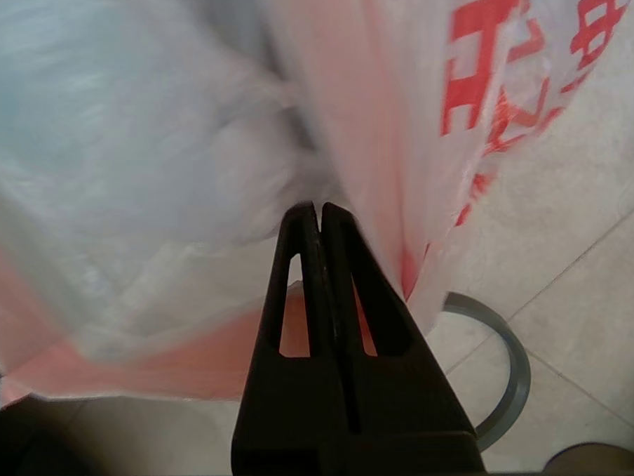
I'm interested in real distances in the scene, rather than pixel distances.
The distance of pixel 569,462 from pixel 630,312 is about 21.6 centimeters.
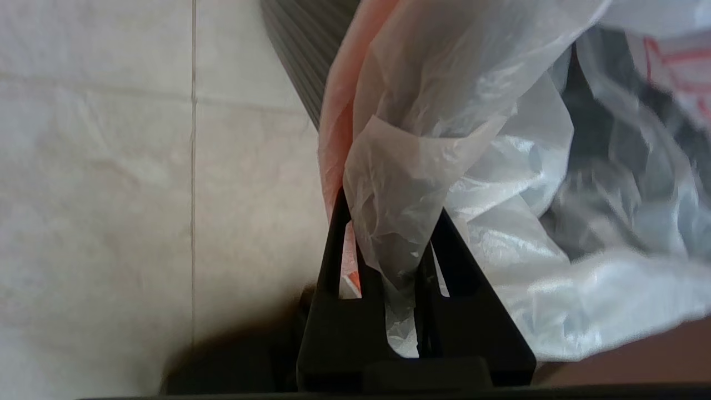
The distance of pixel 114,271 from pixel 52,330 is about 14.6 centimeters.
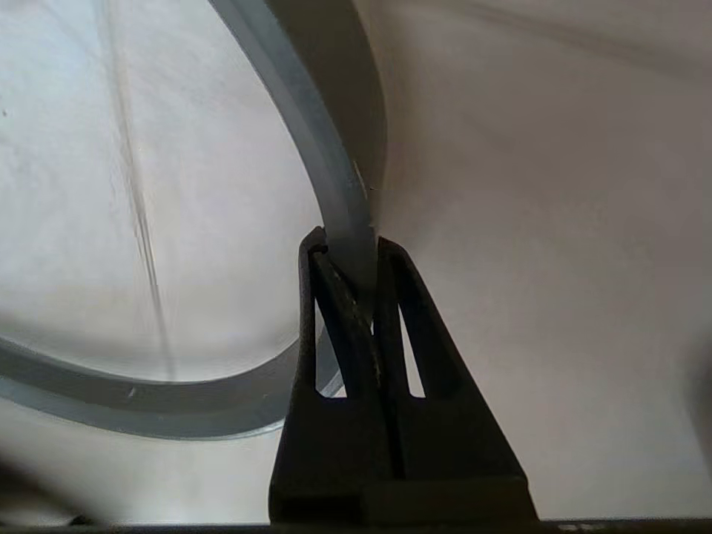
The distance of pixel 83,291 from pixel 483,306 is about 15.4 centimeters.
